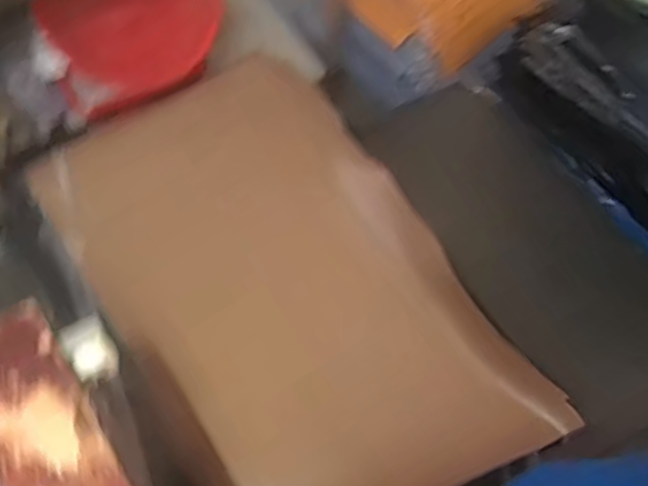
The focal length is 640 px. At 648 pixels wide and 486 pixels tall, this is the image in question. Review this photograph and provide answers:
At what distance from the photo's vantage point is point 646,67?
1.459 metres

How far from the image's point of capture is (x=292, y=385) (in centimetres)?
101.9

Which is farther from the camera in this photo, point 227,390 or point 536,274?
point 536,274

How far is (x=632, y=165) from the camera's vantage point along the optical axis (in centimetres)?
164.3

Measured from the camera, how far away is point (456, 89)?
72.89 inches

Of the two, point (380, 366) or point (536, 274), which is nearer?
point (380, 366)

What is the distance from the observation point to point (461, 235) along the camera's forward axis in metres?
1.888

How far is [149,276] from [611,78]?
1.149 m

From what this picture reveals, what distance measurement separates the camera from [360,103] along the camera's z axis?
1.961 m

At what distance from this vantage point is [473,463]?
989 millimetres

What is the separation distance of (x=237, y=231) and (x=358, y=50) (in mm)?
923

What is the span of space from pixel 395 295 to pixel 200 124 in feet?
1.612

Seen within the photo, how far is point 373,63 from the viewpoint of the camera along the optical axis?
6.167 feet

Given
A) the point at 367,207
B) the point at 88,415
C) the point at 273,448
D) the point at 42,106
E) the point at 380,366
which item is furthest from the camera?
the point at 42,106

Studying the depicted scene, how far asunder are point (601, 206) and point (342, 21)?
33.06 inches

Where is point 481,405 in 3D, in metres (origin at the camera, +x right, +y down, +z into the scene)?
(0.246, 0.262, 1.020)

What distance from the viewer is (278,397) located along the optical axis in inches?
39.34

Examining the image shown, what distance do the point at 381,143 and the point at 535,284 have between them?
0.600 meters

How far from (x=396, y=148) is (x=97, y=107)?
860 mm

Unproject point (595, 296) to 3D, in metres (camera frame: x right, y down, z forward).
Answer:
(0.686, 0.146, 1.704)

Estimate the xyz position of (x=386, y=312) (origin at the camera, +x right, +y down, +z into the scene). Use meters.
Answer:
(0.104, 0.124, 1.105)

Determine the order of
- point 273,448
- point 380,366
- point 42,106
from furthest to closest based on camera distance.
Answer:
point 42,106, point 380,366, point 273,448

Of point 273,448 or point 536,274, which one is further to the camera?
point 536,274
